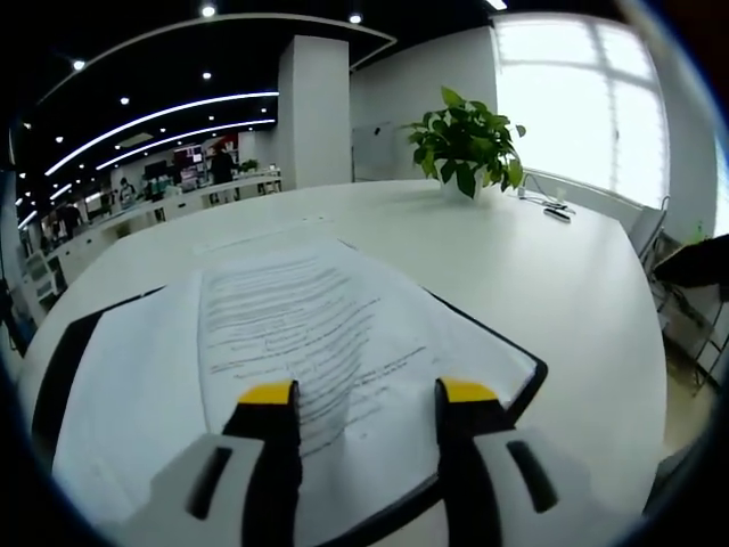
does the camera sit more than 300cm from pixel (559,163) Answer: no
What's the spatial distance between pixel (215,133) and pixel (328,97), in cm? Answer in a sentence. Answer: A string stretched from pixel (215,133) to pixel (328,97) would measure 467.9cm.
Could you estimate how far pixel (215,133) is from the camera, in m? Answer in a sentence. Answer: From the viewpoint of this photo, pixel (215,133) is 4.686m away.
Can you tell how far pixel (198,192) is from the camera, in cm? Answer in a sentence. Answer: The camera is separated from pixel (198,192) by 181.1cm.
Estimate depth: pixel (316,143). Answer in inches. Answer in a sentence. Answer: Pixel (316,143) sits 95.4in from the camera.
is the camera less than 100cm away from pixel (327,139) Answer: no
